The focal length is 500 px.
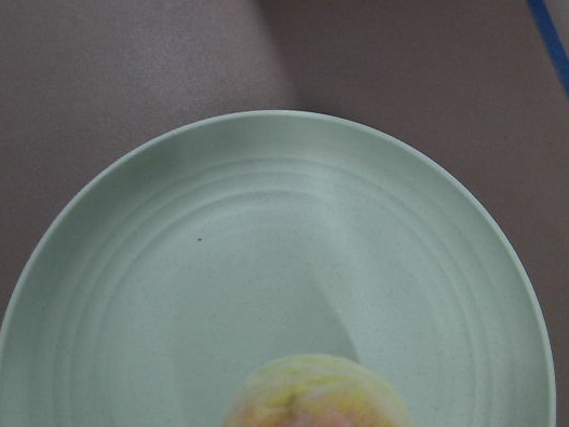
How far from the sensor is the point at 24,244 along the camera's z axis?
0.762ft

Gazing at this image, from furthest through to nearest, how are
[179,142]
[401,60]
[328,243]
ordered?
[401,60]
[328,243]
[179,142]

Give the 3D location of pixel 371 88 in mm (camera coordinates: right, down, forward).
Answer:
(46, -66, 265)

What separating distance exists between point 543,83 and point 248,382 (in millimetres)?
222

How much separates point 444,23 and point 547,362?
180 mm

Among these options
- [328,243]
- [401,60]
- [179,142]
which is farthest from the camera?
[401,60]

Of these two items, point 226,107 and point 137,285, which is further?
point 226,107

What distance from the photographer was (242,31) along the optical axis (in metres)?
0.262

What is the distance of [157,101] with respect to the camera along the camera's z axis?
0.251 meters

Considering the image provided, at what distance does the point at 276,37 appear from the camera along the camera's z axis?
0.264 metres

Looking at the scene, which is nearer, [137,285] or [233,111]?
[137,285]

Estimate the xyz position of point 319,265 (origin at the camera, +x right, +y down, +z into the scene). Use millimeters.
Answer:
(16, 25, 240)

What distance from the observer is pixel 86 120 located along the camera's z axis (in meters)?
0.245

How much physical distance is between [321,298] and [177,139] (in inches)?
3.92

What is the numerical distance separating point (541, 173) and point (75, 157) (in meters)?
0.240

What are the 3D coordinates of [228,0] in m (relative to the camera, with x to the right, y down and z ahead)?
(-0.030, -0.115, 0.264)

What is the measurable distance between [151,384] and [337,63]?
18.5 cm

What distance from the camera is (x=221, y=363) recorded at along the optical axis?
8.99 inches

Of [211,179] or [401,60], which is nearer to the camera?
[211,179]

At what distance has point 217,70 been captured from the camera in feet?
0.844

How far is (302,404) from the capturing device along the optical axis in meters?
0.167

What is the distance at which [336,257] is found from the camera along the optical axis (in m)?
0.241

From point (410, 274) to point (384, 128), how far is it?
7.7 centimetres
